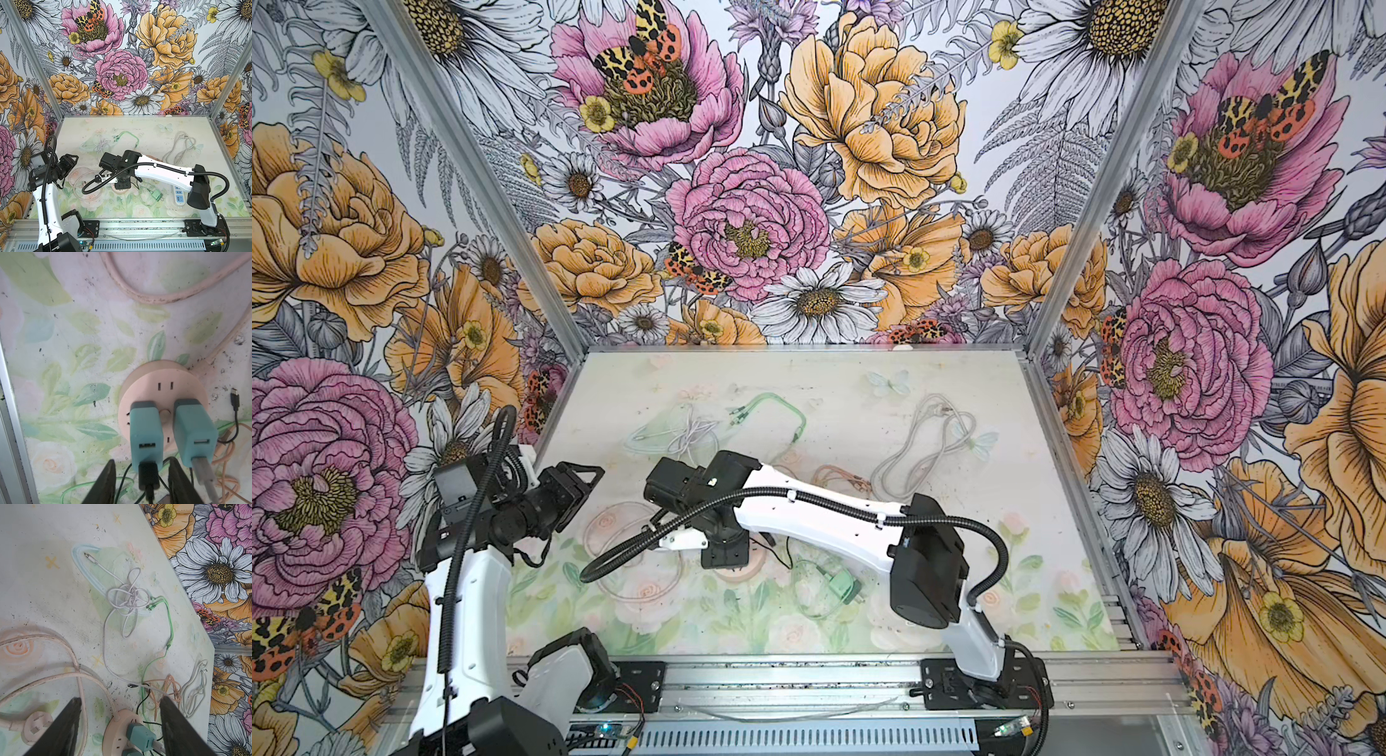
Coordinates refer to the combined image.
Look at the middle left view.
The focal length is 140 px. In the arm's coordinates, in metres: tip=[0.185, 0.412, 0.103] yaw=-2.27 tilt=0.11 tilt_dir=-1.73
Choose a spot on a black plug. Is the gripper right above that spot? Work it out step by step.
Black plug: pixel (148, 473)
Spot straight below the gripper: (138, 448)
Offset right in the picture ~ 0.007 m
Offset up in the picture ~ -0.014 m
Picture right, in the arm's axes = (cos(yaw), sin(yaw)) = (cos(-2.27), sin(-2.27)) = (-0.644, -0.765)
Picture up, in the arm's axes = (-sin(yaw), cos(yaw)) = (0.765, -0.644)
Move = offset right * picture right + offset up * picture up = 0.007 * (-0.644, -0.765) + (-0.014) * (0.765, -0.644) = (-0.015, 0.004) m
Target = tip + move = (0.185, 0.412) + (-0.015, 0.004) = (0.170, 0.416) m
Length of the move = sqrt((-0.015)**2 + 0.004**2) = 0.016 m
Lined up (within 0.02 m)? 0.016 < 0.02, so yes
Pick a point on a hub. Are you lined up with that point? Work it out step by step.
Hub: pixel (162, 377)
Spot straight below the gripper: (138, 448)
Offset right in the picture ~ 0.027 m
Offset up in the picture ~ 0.036 m
Picture right, in the arm's axes = (cos(yaw), sin(yaw)) = (cos(-2.27), sin(-2.27)) = (-0.644, -0.765)
Picture up, in the arm's axes = (-sin(yaw), cos(yaw)) = (0.765, -0.644)
Move = offset right * picture right + offset up * picture up = 0.027 * (-0.644, -0.765) + 0.036 * (0.765, -0.644) = (0.010, -0.044) m
Target = tip + move = (0.185, 0.412) + (0.010, -0.044) = (0.195, 0.368) m
Length of the move = sqrt(0.010**2 + (-0.044)**2) = 0.045 m
Lined up (within 0.02 m)? 0.045 >= 0.02, so no
